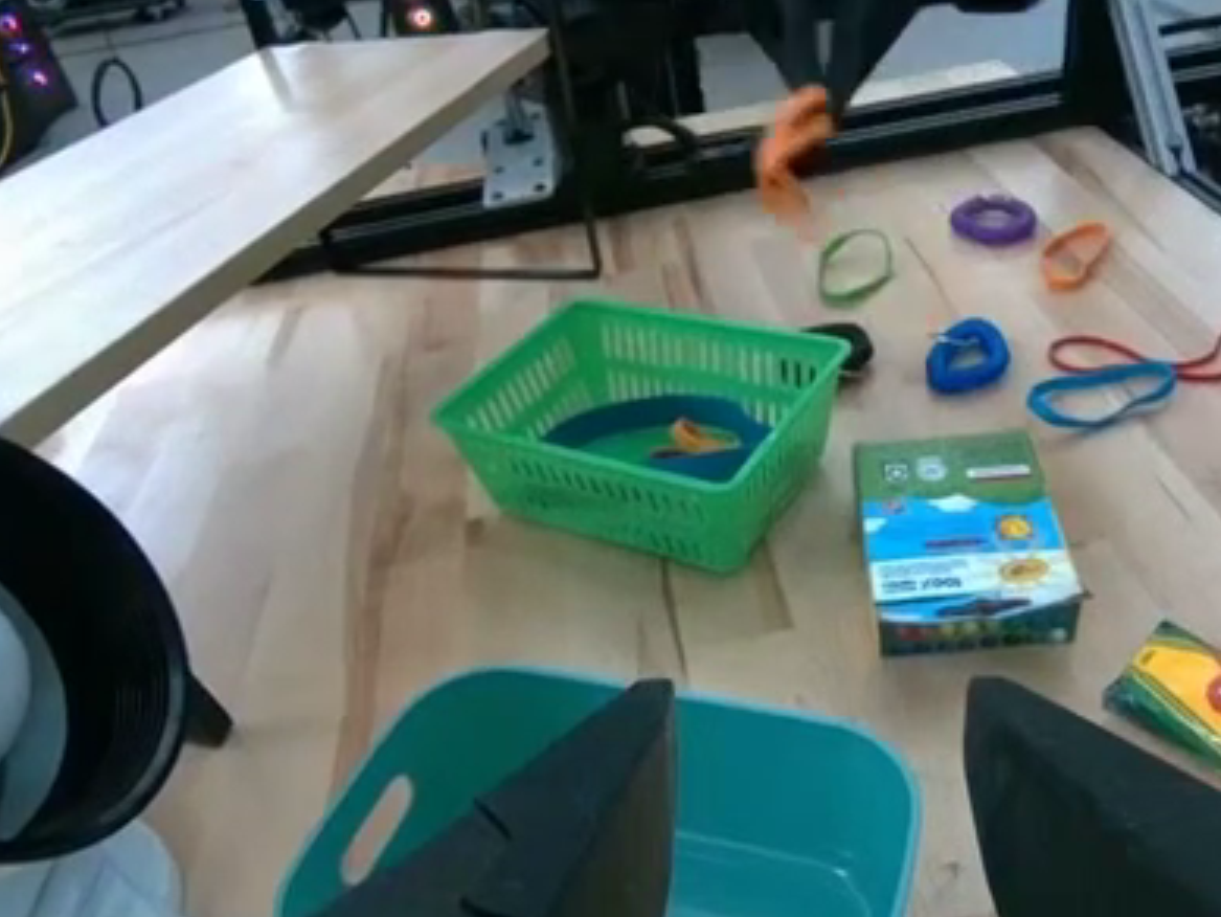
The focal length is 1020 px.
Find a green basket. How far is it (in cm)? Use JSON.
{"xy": [610, 353], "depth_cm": 50.2}
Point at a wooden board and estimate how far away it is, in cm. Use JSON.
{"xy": [39, 287], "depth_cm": 36.8}
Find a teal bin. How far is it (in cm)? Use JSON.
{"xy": [798, 799], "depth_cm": 29.2}
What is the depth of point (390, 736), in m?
0.29
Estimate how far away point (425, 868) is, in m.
0.06
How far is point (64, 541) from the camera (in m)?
0.27
